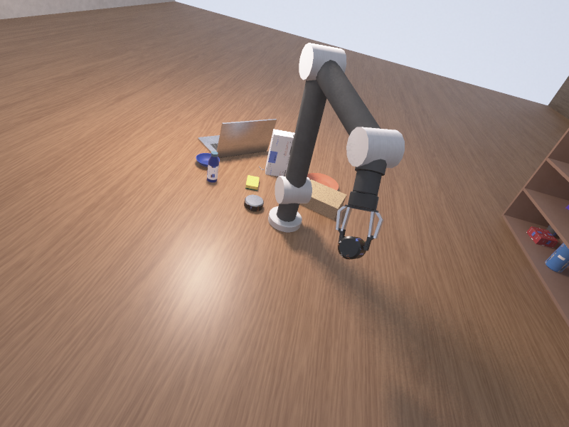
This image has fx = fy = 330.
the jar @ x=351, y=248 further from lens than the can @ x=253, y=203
Nope.
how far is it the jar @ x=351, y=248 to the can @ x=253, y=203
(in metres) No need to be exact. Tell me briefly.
Best guess: 0.6 metres.
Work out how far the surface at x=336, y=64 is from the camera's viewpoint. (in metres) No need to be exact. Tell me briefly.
Maybe 1.0 metres.
